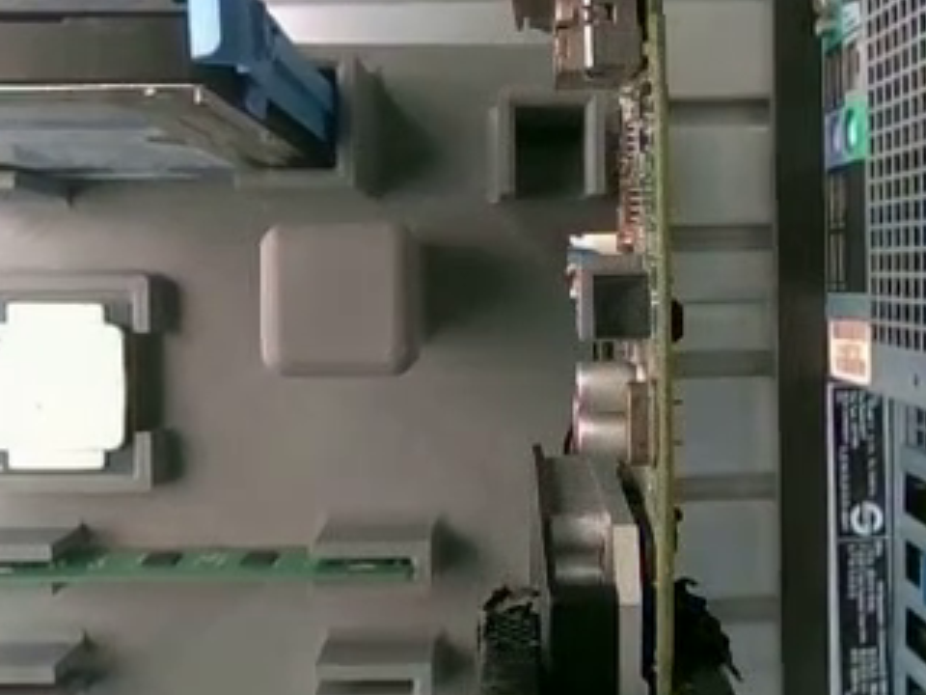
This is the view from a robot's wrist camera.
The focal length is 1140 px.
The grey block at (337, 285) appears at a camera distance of 22 centimetres.
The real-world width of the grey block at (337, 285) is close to 3 centimetres.
